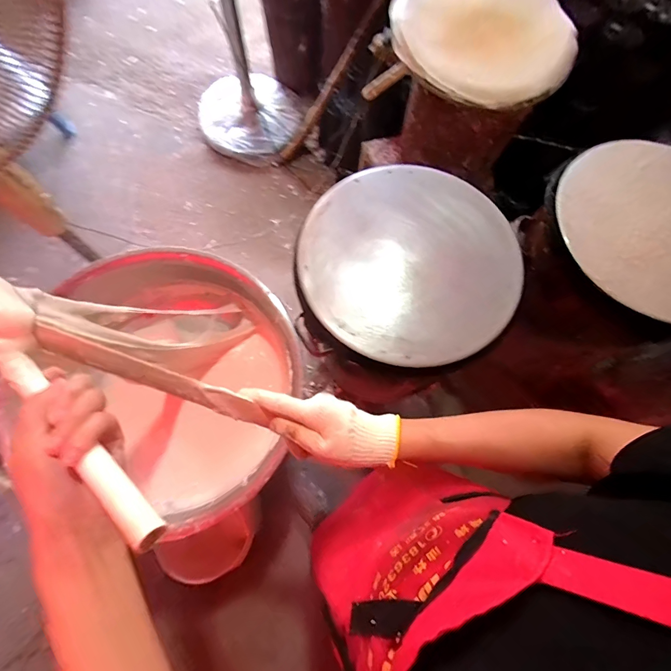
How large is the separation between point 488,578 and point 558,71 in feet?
3.04

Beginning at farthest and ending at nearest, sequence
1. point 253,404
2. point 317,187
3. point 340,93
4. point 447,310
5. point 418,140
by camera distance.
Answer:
point 317,187
point 340,93
point 418,140
point 447,310
point 253,404

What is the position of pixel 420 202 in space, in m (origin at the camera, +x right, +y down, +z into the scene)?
(0.151, -0.236, 0.654)

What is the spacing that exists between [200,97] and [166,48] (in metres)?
0.42

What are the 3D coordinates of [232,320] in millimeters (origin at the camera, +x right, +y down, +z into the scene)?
(-238, -35, 868)

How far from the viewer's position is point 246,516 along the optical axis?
103.2 centimetres

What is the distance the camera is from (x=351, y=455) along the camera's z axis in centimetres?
38.7

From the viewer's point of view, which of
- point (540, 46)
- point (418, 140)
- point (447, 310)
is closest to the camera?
point (447, 310)

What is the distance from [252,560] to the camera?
1.25 m

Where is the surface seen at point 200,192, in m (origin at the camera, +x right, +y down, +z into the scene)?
(-0.574, -0.612, 1.588)

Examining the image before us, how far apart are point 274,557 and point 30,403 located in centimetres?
119.3

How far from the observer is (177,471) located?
0.74 meters

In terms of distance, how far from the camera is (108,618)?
0.26 m

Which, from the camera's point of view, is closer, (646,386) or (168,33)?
(646,386)

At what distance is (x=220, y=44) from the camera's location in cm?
191.3

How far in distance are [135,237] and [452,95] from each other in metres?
1.28

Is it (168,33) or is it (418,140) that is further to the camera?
(168,33)

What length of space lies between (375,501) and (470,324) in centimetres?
39.1

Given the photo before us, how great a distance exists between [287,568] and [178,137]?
1808 mm

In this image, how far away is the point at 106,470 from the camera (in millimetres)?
262

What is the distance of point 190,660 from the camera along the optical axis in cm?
114.8

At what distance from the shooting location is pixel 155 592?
115.8cm

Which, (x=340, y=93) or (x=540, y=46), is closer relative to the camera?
(x=540, y=46)
